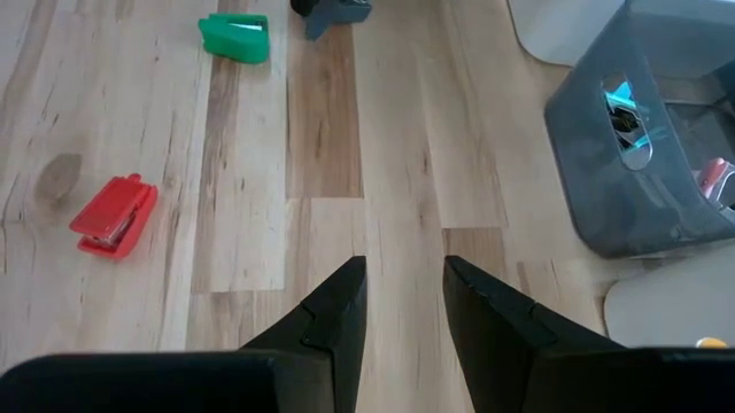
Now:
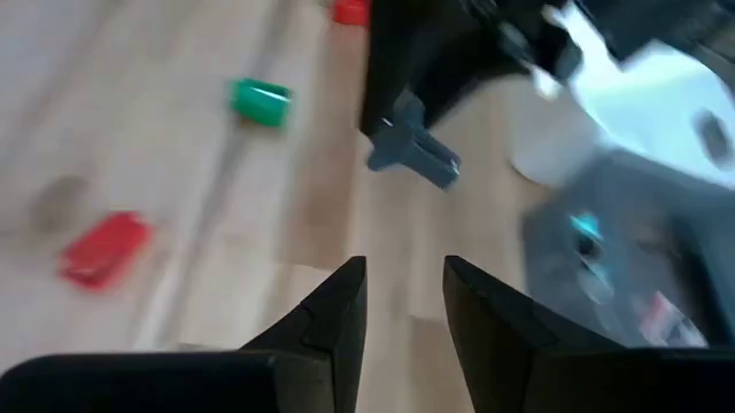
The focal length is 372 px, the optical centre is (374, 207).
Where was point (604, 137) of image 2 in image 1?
out of view
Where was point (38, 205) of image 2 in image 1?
[42, 188]
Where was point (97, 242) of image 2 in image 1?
[103, 210]
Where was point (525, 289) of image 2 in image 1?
[559, 179]
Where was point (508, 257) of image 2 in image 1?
[535, 150]
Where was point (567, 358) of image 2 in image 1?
on the gripper
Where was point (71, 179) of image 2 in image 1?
[66, 157]
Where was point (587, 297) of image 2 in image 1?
[629, 168]
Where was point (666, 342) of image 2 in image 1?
[726, 205]
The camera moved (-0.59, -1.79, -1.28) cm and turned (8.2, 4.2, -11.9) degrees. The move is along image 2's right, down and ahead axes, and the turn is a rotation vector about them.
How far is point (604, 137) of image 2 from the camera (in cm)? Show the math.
Match in image 1: out of view, so can't triangulate
Estimated depth: about 24.5 cm
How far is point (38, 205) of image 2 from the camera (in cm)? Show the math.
Match in image 1: (42, 188)
Lens distortion: small
With the camera's turn undone = (42, 188) rotated by (-8.2, -4.2, 11.9) degrees = (0, 166)
Parallax in y = 166 - 205 = -39 px
Pixels from centre = 166 - 207 = -41 px
Depth = (focal length * move down - pixels from centre * move ahead) / parallax = (372 * (-1.79) - (-41) * (-1.28)) / (-39) = (-665.88 - 52.48) / (-39) = -718.36 / (-39) = 18.4 cm
